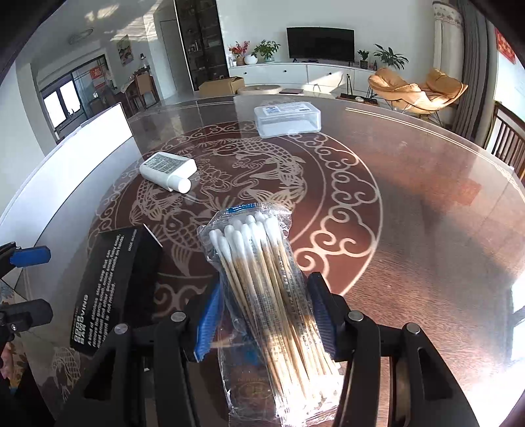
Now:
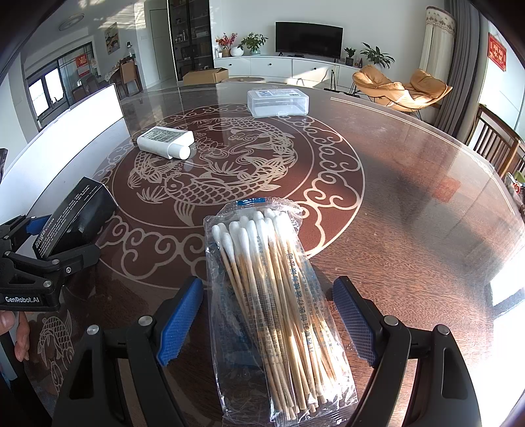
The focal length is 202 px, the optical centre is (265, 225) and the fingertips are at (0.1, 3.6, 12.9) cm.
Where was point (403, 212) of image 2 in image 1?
[423, 252]
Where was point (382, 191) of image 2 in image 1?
[401, 225]
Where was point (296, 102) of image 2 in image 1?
[308, 117]
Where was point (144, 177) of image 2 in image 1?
[145, 213]
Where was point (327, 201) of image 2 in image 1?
[337, 247]
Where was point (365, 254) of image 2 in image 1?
[375, 313]
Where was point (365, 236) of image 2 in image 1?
[377, 290]
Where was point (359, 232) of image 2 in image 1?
[371, 285]
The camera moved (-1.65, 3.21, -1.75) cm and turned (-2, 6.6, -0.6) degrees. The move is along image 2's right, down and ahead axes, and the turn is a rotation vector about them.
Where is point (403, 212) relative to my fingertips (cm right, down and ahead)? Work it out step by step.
Same point in image 1: (423, 252)
Lens distortion: too large to triangulate
Depth by eye ≈ 16.1 cm
Right of the camera ≈ 13.2 cm
Down from the camera ≈ -1.3 cm
Offset = (right, down, depth) - fingertips = (13.2, -1.3, 16.1) - (0.1, 3.6, 12.9) = (13.1, -4.9, 3.2) cm
Between the fingers? no
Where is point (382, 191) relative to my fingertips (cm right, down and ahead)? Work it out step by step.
Same point in image 1: (401, 225)
Lens distortion: too large to triangulate
Depth by eye ≈ 17.8 cm
Right of the camera ≈ 11.8 cm
Down from the camera ≈ -3.5 cm
Offset = (right, down, depth) - fingertips = (11.8, -3.5, 17.8) - (0.1, 3.6, 12.9) = (11.7, -7.1, 4.9) cm
Between the fingers? no
